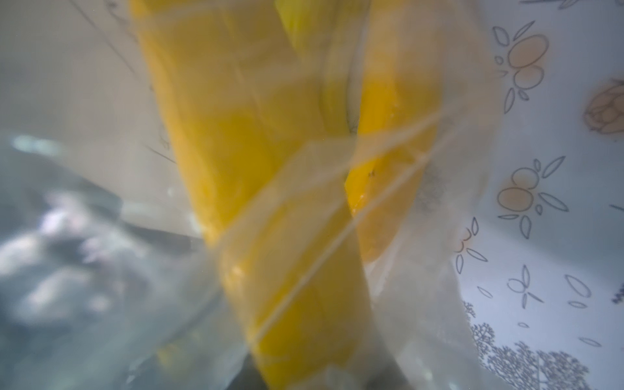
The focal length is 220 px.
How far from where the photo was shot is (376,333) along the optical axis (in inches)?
3.05

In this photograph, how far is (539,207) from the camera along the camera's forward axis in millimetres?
102

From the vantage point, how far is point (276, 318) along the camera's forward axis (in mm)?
68

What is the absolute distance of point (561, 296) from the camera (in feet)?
0.33

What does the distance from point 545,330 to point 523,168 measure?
0.07m

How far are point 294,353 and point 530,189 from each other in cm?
12.4

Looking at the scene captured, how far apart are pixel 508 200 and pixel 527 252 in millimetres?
25

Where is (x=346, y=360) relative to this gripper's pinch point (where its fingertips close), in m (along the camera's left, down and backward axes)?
(-0.010, 0.000, 0.023)

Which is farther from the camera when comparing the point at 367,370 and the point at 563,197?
the point at 563,197

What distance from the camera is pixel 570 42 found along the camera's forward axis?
8.8 cm

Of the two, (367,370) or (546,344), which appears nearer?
(367,370)

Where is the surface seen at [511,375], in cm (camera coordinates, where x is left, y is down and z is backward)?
(-10.9, 9.2, -12.0)

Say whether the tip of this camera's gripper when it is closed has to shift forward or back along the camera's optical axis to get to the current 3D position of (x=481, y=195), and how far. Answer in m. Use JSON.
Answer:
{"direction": "forward", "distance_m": 0.022}

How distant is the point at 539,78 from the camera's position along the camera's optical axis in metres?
0.10

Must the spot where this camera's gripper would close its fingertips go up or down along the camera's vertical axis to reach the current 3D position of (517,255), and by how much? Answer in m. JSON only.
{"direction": "up", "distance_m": 0.023}

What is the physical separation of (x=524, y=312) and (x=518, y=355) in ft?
0.08

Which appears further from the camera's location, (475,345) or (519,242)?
(475,345)

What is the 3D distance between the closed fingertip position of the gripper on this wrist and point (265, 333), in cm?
3.4

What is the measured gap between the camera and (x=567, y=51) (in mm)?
89

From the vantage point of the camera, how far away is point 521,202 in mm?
106

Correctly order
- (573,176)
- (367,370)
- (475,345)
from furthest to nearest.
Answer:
(475,345)
(573,176)
(367,370)

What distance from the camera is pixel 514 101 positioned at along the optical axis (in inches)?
4.02

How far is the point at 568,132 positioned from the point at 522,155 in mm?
16

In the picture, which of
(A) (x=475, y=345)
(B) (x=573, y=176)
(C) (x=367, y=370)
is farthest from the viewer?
(A) (x=475, y=345)

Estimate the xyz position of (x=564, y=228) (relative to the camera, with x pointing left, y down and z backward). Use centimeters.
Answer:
(-11.1, 1.3, -9.7)

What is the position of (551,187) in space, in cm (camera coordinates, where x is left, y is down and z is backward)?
(-10.6, -0.4, -9.8)
